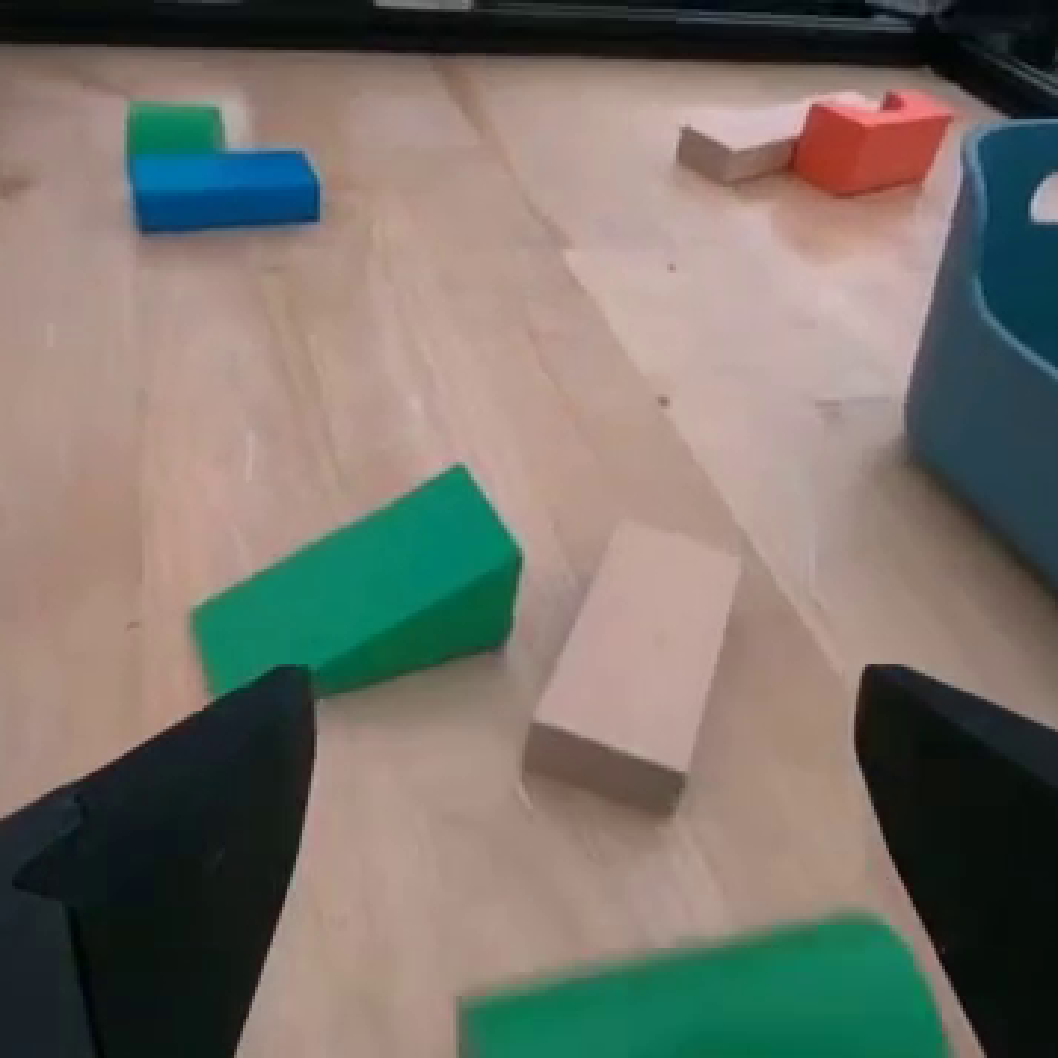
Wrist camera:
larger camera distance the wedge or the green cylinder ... the wedge
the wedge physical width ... 1.3 in
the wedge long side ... 2.5 in
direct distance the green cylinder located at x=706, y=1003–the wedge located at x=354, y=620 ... 3.6 in
